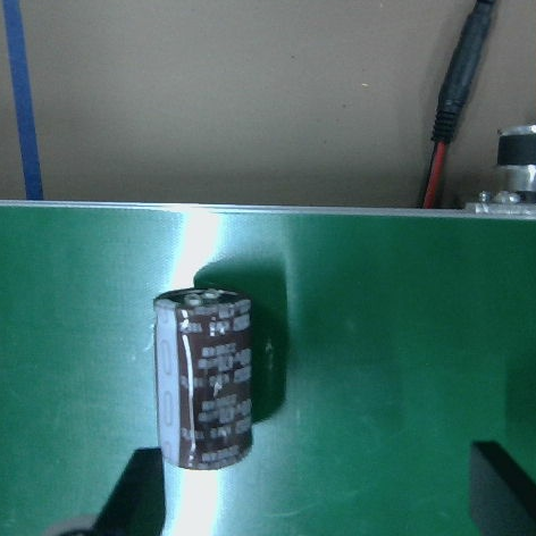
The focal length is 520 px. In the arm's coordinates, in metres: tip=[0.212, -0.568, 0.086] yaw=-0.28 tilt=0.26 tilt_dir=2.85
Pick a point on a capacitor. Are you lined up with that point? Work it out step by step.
Capacitor: at (201, 325)
Going straight down, the gripper lands at: (323, 434)
Gap right in the image ≈ -0.032 m
Gap up in the image ≈ 0.042 m
Image right, in the arm's axes = (cos(yaw), sin(yaw)) = (cos(-0.28), sin(-0.28)) = (0.961, -0.276)
Image up, in the arm's axes = (-sin(yaw), cos(yaw)) = (0.276, 0.961)
Move = gap right * image right + gap up * image up = -0.032 * (0.961, -0.276) + 0.042 * (0.276, 0.961) = (-0.019, 0.049) m
Goal = tip + move = (0.212, -0.568) + (-0.019, 0.049) = (0.193, -0.519) m
Length of the move = sqrt((-0.019)^2 + 0.049^2) = 0.053 m
Lined up (within 0.02 m)? 0.053 >= 0.02, so no
